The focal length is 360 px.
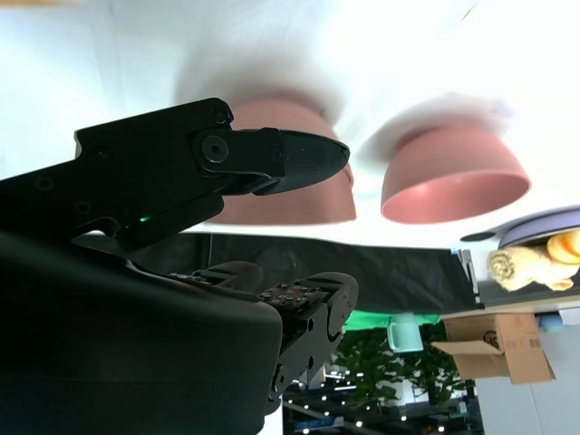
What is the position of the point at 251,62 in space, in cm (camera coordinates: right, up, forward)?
(-2.5, 9.7, 22.0)

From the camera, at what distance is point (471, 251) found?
958mm

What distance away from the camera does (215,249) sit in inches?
31.51

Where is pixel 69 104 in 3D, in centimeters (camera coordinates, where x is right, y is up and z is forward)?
(-15.6, 8.1, 24.7)

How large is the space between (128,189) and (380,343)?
388.9 centimetres

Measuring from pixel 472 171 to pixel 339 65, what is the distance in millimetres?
119

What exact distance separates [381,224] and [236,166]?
0.47 meters

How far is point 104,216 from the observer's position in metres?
0.07

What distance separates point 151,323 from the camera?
0.06 meters

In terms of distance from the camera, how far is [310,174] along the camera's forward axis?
0.12 metres

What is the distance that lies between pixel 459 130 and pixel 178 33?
8.49 inches

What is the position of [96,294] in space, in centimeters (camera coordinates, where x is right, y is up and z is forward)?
(-3.2, -1.2, 5.9)

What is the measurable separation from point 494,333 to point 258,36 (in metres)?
1.86

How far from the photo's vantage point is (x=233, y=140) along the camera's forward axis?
0.09 m

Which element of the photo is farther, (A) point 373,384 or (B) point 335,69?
(A) point 373,384

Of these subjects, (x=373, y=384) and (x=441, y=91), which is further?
(x=373, y=384)

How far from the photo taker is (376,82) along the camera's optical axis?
242mm

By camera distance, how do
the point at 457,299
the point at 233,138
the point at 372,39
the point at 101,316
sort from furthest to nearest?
the point at 457,299 → the point at 372,39 → the point at 233,138 → the point at 101,316

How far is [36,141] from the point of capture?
28.9 centimetres

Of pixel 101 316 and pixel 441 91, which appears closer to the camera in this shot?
pixel 101 316

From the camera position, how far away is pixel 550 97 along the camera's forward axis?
26.5 centimetres

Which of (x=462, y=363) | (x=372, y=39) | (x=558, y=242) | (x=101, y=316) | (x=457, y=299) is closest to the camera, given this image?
(x=101, y=316)

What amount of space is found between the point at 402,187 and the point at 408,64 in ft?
0.30
